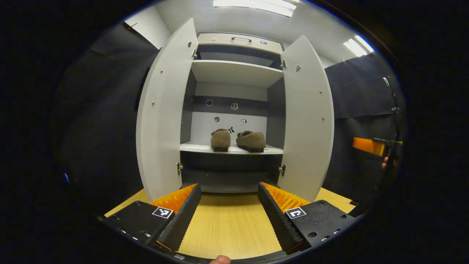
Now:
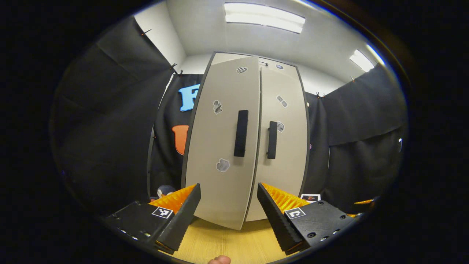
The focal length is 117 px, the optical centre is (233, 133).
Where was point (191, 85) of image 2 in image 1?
hidden
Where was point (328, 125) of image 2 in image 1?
hidden
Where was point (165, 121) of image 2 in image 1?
hidden
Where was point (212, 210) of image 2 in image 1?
hidden
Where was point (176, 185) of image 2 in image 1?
hidden
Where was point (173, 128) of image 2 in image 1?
hidden
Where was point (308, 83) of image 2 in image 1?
hidden
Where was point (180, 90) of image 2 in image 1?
hidden
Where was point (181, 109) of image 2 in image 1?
hidden
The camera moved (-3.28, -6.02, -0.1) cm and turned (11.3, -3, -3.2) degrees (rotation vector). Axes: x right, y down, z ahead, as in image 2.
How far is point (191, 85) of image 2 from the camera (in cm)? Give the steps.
Same point in image 1: hidden, so can't triangulate
Estimated depth ≈ 99.6 cm
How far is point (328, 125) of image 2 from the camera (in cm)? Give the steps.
Same point in image 1: hidden, so can't triangulate
Estimated depth ≈ 91.3 cm
